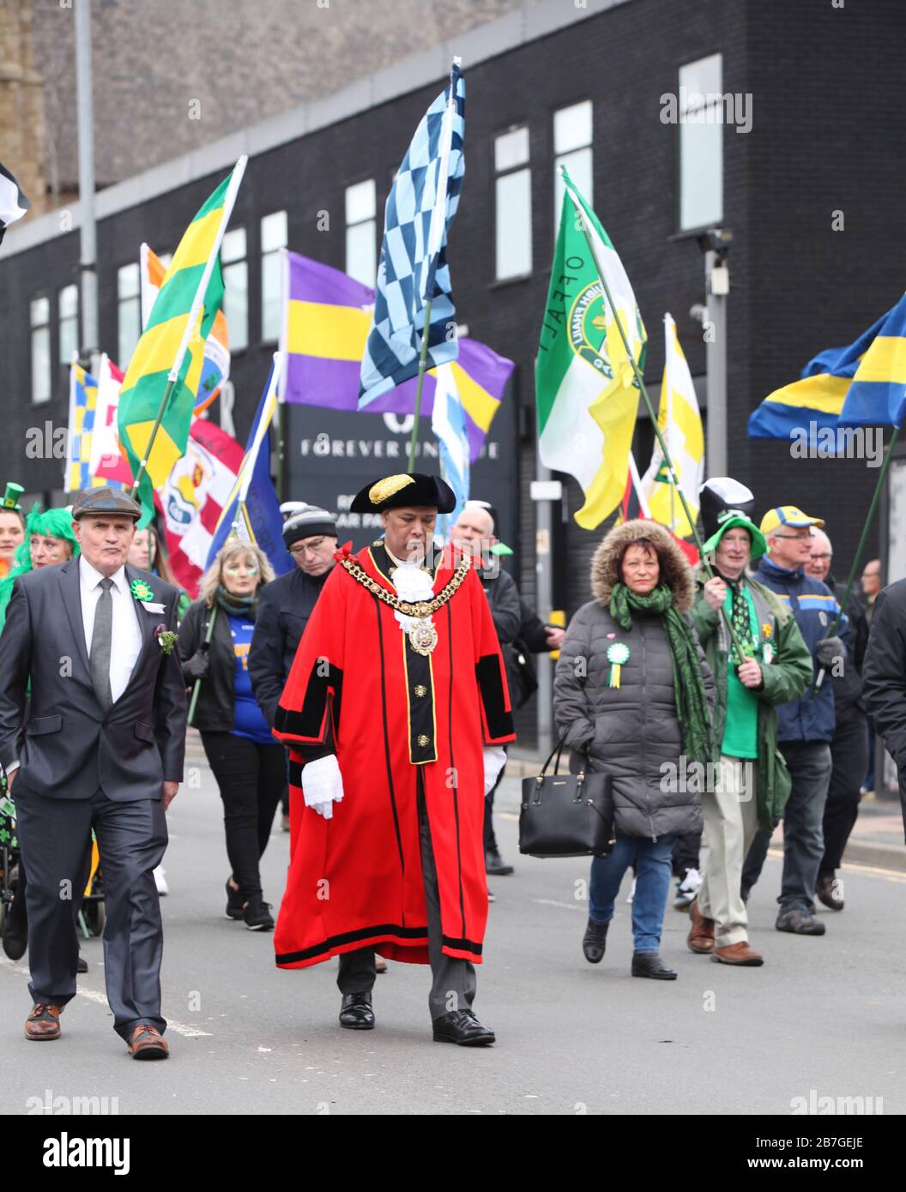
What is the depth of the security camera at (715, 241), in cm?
1756.2
